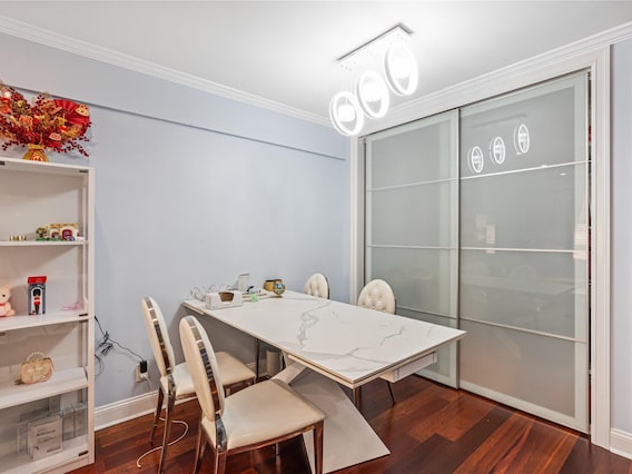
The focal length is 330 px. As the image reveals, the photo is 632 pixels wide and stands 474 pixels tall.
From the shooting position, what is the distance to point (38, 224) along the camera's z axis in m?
2.08

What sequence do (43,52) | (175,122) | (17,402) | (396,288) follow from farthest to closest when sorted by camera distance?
(396,288) → (175,122) → (43,52) → (17,402)

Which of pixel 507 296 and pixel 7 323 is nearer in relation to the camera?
pixel 7 323

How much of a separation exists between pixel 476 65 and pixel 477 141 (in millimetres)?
559

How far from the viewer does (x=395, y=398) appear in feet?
8.38

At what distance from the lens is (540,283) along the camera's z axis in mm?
2255

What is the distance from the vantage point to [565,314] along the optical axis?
213cm

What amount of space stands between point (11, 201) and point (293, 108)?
219 cm

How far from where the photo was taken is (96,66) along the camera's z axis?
225 cm

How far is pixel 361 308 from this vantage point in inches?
92.8

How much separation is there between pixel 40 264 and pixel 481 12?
2.93 metres

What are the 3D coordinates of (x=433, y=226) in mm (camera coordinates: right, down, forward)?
(1046, -94, 2908)

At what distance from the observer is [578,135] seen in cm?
207

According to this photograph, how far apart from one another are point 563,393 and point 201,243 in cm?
280

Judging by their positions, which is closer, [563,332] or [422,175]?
[563,332]

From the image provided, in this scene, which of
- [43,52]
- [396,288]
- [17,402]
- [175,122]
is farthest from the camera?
[396,288]

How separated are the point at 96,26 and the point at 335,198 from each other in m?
2.34

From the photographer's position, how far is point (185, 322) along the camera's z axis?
1421 mm

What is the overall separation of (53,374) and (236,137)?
2.06 metres

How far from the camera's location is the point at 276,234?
3156mm

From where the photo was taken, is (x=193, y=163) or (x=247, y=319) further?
(x=193, y=163)

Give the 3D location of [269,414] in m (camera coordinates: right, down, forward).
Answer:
(-0.20, 0.79, 1.49)

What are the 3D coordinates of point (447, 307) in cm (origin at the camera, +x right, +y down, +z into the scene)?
(113, 60, 279)
